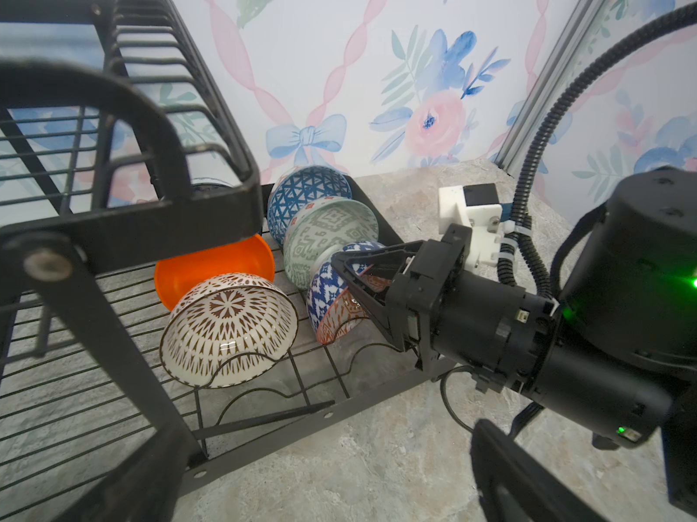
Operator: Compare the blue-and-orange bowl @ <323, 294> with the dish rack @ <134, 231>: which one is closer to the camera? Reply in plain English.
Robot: Between the dish rack @ <134, 231> and the blue-and-orange bowl @ <323, 294>, the nearer to the camera turns out to be the dish rack.
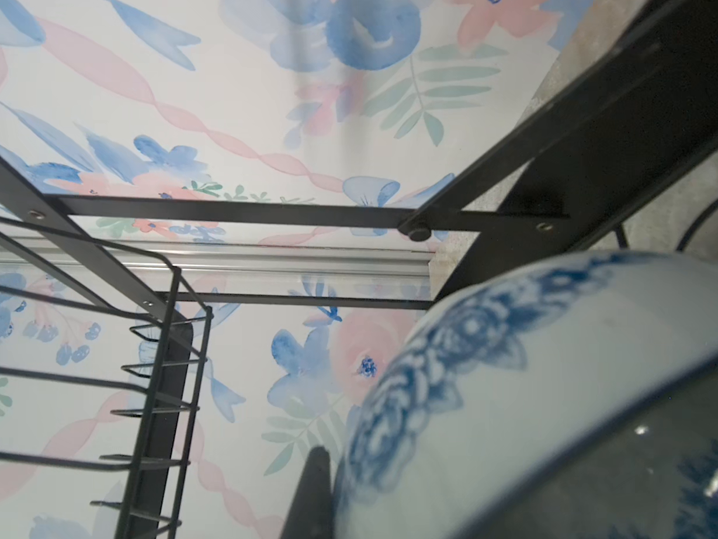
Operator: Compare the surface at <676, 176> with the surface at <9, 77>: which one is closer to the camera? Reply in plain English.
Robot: Between the surface at <9, 77> and the surface at <676, 176>, the nearer to the camera turns out to be the surface at <676, 176>.
